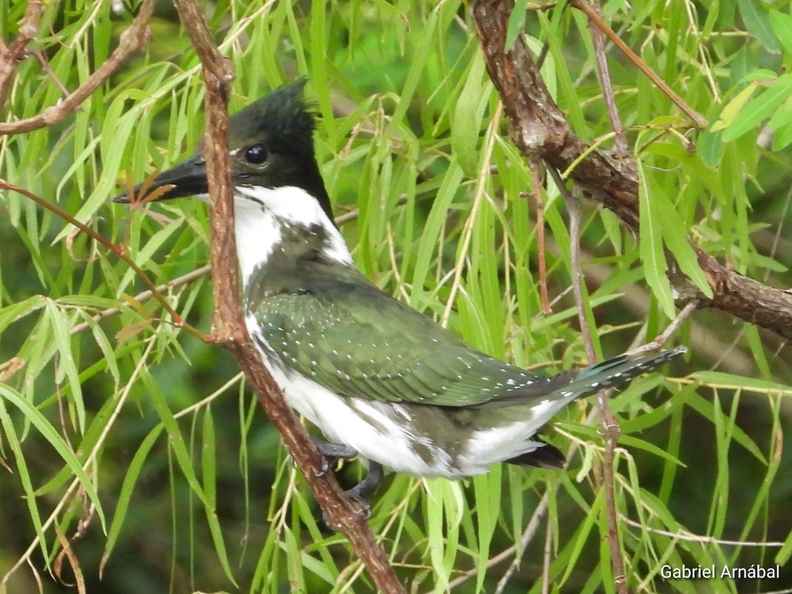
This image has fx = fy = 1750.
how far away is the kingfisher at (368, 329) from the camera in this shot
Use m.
0.754m
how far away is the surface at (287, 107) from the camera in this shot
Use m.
0.770m
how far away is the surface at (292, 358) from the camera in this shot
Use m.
0.748m
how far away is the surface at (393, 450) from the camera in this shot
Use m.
0.721m
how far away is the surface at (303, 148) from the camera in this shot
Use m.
0.791m
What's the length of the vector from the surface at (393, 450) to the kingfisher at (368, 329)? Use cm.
6.0cm
